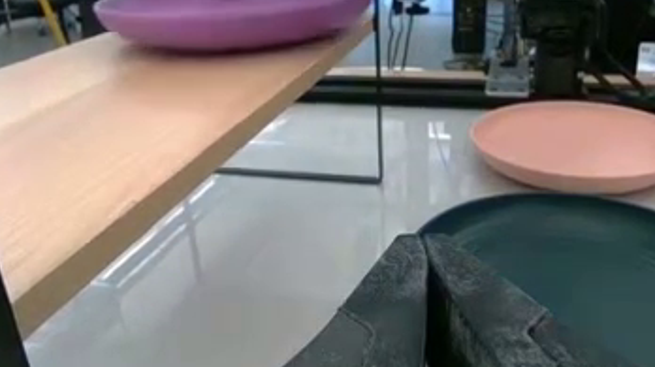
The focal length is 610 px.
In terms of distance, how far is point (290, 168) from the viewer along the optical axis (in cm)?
58.9

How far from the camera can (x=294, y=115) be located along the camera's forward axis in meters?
0.725

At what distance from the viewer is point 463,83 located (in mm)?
765

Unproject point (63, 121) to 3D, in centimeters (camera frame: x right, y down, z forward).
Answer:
(-13.5, -3.2, 32.1)

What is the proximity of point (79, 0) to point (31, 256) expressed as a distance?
3.039m

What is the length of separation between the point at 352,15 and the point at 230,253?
195 millimetres

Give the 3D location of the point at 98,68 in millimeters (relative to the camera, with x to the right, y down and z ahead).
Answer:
(-150, -76, 410)

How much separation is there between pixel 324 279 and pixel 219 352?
0.296 ft

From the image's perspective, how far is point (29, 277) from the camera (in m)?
0.187

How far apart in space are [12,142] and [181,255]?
18.7cm

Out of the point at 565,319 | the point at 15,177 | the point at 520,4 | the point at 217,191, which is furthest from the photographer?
the point at 520,4

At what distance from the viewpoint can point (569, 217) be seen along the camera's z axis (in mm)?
440

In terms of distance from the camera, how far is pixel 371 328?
7.1 centimetres

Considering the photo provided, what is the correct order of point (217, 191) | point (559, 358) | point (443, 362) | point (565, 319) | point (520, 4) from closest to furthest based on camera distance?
point (559, 358), point (443, 362), point (565, 319), point (217, 191), point (520, 4)

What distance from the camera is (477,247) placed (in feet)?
1.398

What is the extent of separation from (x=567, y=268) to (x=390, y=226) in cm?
13.7

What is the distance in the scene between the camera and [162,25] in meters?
0.390

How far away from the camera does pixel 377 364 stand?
0.207ft

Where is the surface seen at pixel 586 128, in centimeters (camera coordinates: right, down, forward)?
(26.3, -5.5, 59.9)

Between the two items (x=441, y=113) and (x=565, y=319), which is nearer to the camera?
(x=565, y=319)

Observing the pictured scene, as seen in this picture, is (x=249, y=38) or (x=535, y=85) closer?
(x=249, y=38)

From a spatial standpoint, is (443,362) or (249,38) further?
(249,38)

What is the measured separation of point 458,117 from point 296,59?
341 mm
